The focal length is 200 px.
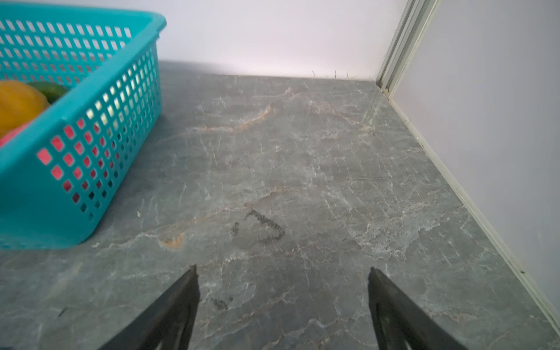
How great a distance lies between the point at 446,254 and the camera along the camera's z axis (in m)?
0.18

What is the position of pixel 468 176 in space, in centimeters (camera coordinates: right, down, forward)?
(25.4, 1.1, 26.9)

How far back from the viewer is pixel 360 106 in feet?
1.10

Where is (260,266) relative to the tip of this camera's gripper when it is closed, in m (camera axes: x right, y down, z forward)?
(-0.018, 0.027, 0.072)

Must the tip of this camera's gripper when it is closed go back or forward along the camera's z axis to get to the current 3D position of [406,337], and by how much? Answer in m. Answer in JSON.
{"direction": "back", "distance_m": 0.027}

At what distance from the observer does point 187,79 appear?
35.4 centimetres

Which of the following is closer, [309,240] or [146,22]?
[309,240]

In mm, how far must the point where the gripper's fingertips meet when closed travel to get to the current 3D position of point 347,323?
91

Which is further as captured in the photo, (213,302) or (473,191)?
(473,191)

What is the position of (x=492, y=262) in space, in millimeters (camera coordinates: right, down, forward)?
(192, 82, 181)

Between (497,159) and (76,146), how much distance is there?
0.42 metres

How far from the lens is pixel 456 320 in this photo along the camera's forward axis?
0.15 m

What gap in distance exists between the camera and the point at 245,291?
0.15 meters

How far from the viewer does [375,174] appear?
239 millimetres

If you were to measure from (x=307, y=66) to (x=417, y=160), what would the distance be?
27.5cm

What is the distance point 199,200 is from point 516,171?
35.1cm

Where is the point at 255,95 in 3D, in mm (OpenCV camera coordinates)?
(-47, -116, 335)

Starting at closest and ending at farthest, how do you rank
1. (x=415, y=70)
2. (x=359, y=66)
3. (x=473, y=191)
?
(x=473, y=191), (x=415, y=70), (x=359, y=66)

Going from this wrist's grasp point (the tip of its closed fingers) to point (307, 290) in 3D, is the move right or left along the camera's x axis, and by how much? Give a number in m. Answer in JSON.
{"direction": "right", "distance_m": 0.021}

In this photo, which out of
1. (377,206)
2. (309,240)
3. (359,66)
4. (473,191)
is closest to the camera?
(309,240)

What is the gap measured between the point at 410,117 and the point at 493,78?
12.8cm

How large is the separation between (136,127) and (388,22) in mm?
450

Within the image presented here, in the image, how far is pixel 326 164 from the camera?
0.805ft

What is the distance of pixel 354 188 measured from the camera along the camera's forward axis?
0.22 metres

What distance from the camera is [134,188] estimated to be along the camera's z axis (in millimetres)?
205

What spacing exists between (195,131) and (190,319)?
0.22 m

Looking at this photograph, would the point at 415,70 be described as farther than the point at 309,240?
Yes
